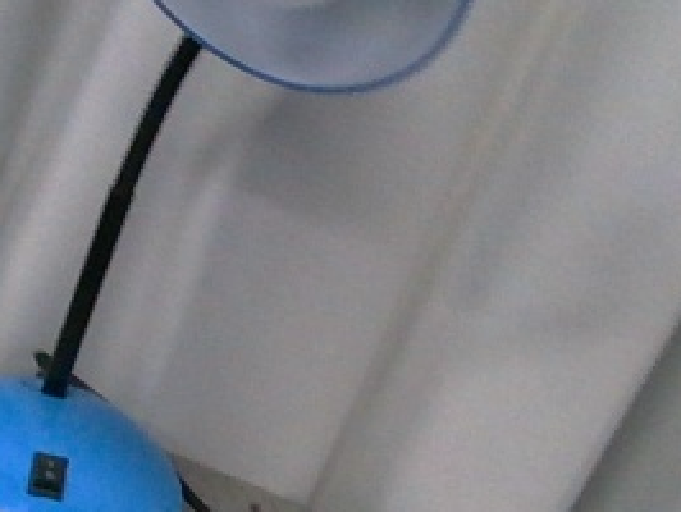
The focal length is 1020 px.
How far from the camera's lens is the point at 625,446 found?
566 mm

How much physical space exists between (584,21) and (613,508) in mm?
269

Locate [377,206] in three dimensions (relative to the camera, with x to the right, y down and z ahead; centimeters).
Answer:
(1.7, -2.3, 49.8)

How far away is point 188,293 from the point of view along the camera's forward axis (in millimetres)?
507

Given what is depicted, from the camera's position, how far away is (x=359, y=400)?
544 mm

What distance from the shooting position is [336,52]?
1.035 ft

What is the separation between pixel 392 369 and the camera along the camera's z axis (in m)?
0.545

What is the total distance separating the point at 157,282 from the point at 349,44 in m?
0.226

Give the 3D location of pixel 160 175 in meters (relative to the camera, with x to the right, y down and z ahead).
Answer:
(-0.085, -0.037, 0.482)

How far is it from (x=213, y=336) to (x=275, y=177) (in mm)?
90

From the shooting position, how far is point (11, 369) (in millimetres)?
536

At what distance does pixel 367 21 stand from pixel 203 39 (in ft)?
0.180

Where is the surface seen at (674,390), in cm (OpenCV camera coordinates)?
(17.8, 7.3, 55.0)

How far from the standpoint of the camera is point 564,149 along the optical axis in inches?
19.56

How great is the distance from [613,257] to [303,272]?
5.91 inches

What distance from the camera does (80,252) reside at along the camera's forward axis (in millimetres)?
507

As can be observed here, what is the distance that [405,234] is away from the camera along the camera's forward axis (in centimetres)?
50.6

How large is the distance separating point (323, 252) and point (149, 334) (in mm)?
99
